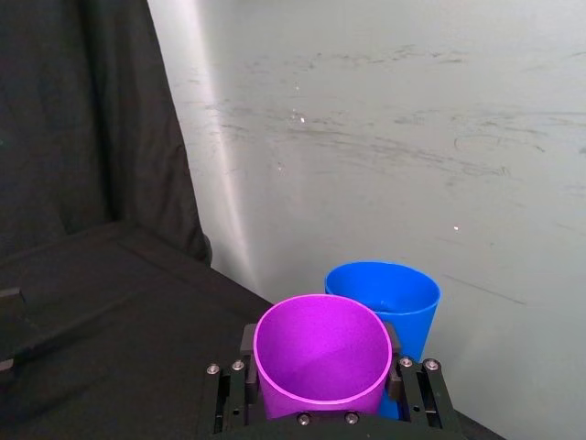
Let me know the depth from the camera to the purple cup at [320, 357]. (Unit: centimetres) 16.9cm
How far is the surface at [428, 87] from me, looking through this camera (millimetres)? 506mm
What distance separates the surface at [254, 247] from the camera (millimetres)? 1042mm
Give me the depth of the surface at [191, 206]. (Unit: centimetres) 86.9cm
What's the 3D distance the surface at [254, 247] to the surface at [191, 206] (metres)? 0.245m
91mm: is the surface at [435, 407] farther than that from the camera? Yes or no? yes
